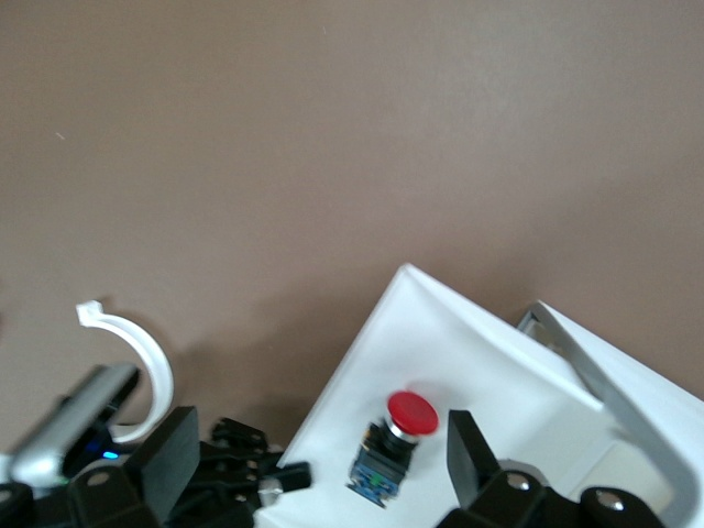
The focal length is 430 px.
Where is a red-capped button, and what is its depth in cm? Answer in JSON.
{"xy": [414, 415], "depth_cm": 30.2}
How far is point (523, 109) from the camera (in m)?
0.39
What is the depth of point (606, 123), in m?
0.38
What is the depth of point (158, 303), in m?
0.51
